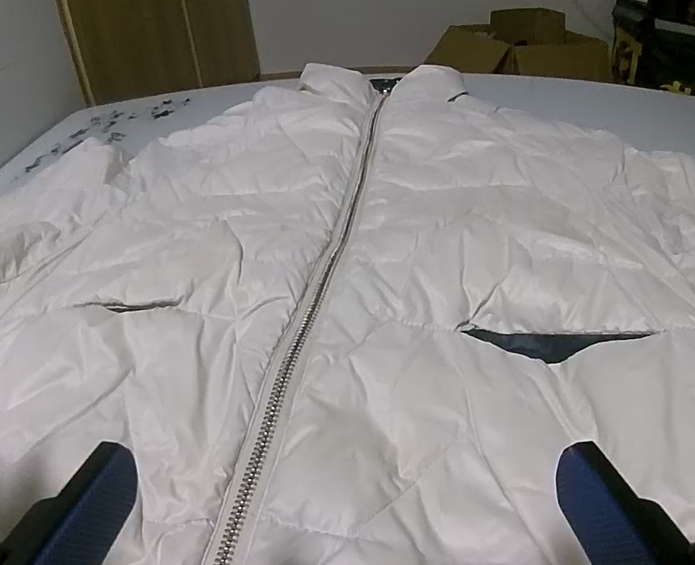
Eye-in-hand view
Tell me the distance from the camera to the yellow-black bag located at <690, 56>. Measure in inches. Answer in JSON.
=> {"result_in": 45.5}
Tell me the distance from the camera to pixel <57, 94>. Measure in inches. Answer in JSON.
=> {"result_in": 35.0}
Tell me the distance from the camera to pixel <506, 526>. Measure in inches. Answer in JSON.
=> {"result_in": 6.0}
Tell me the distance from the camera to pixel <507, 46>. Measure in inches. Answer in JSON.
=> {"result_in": 47.2}
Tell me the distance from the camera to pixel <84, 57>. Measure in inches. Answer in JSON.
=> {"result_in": 37.6}
